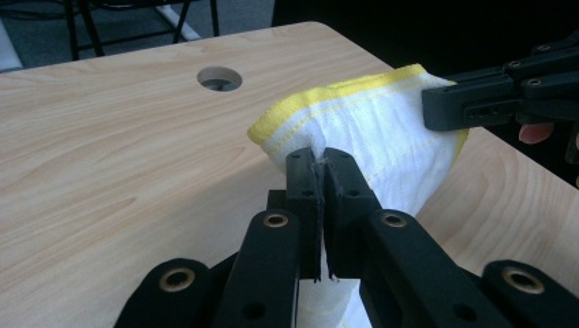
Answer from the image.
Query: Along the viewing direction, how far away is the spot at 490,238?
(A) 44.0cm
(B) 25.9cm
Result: (B) 25.9cm
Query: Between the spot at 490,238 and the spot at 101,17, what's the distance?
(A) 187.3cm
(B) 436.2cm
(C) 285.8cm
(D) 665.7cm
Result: (A) 187.3cm
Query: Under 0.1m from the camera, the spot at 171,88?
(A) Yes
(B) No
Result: (B) No
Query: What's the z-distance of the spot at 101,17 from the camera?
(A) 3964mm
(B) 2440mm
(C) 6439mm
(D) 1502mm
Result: (D) 1502mm
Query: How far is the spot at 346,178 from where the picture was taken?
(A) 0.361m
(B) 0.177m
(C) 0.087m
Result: (C) 0.087m
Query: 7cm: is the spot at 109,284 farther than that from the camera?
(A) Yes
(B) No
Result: (A) Yes
